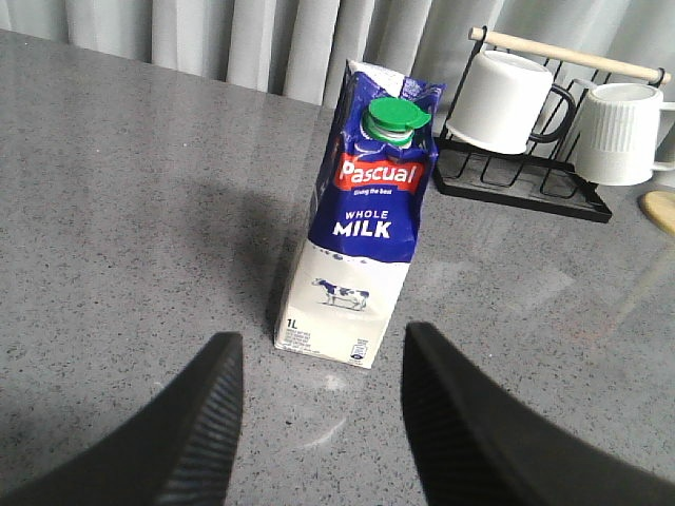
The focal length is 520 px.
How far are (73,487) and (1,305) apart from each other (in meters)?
0.358

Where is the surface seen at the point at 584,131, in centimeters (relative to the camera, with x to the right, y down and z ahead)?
(29.2, -11.6, 61.7)

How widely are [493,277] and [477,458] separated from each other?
1.532ft

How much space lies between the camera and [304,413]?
346mm

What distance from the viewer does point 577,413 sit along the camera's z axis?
0.403 meters

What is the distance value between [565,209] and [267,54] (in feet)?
1.498

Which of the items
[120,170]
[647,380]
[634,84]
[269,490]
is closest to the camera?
[269,490]

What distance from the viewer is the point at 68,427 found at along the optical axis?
304 mm

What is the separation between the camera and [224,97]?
0.707m

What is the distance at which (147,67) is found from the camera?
723mm

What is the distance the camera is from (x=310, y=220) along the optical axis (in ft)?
1.091

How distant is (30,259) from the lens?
1.305 feet

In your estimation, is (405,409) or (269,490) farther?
(269,490)

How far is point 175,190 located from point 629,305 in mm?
472

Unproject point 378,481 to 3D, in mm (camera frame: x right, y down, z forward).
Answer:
(25, 156, 322)

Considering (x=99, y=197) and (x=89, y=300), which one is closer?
(x=89, y=300)

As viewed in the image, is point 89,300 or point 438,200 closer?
point 89,300

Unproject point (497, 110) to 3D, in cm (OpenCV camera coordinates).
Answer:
(17.1, -12.8, 55.7)

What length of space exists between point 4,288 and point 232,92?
433mm

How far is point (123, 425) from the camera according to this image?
7.8 cm

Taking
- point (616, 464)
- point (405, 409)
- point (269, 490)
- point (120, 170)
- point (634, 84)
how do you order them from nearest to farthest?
point (616, 464) → point (405, 409) → point (269, 490) → point (120, 170) → point (634, 84)

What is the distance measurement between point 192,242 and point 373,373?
0.195 m

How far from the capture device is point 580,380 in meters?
0.433
